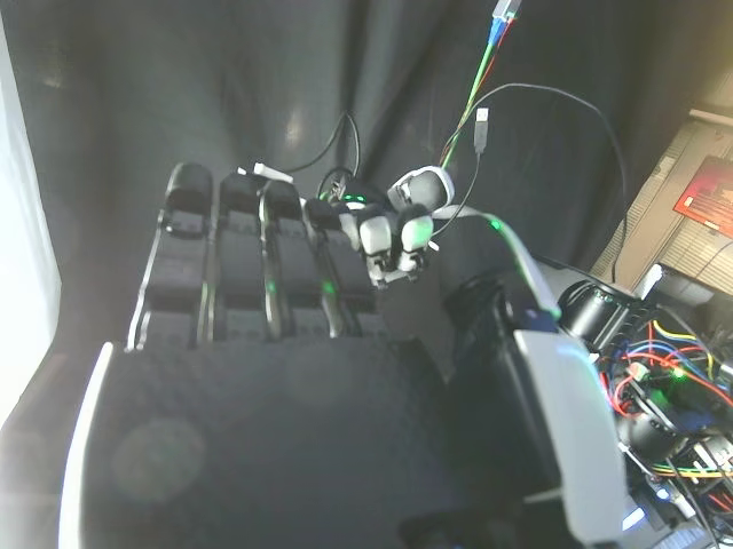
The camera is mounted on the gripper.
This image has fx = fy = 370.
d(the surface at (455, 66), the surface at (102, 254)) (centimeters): 82.4
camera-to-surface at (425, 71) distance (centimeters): 72.8
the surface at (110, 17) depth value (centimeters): 58.1
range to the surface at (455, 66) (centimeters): 73.3
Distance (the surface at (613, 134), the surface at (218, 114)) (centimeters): 92.4
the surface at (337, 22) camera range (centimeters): 65.5
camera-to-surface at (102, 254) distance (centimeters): 73.7
